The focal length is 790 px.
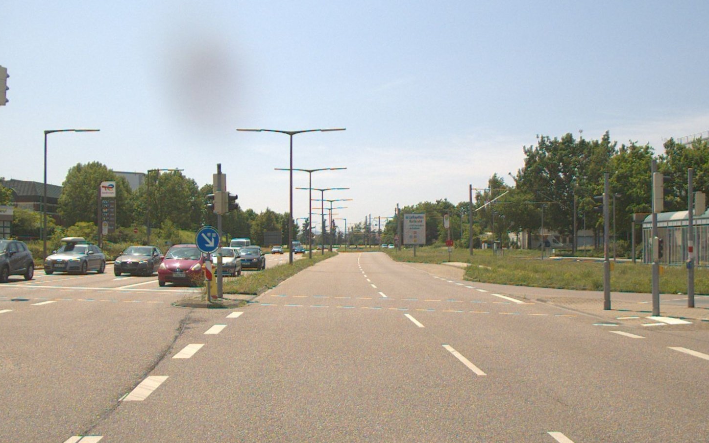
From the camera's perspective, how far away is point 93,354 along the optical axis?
11.1 m

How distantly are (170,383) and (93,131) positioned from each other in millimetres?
47948

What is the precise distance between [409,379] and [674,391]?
115 inches

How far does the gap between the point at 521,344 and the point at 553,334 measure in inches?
71.7

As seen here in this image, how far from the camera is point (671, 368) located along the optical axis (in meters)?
10.2

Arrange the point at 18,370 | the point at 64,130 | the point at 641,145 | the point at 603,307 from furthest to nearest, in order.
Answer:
the point at 641,145 > the point at 64,130 > the point at 603,307 > the point at 18,370

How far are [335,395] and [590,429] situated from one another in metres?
2.59

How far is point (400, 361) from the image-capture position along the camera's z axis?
34.9ft

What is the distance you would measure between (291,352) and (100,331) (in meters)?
4.41

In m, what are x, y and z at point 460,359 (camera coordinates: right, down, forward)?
(1.46, 1.82, 10.87)

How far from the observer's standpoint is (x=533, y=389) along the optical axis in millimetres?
8698

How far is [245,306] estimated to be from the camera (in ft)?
65.0

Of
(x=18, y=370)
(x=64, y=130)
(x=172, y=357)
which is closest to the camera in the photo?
(x=18, y=370)

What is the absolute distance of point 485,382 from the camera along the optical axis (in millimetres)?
9063

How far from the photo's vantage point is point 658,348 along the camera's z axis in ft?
40.4

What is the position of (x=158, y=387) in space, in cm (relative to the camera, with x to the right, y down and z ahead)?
(-213, 172, 857)

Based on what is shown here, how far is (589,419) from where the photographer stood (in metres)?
7.14

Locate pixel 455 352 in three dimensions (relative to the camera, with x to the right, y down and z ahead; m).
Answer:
(1.48, 1.83, 11.61)

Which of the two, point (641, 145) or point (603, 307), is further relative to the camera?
point (641, 145)

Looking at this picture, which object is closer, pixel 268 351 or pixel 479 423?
pixel 479 423

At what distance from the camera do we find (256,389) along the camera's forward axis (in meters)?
8.45

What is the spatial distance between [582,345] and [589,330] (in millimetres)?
2879
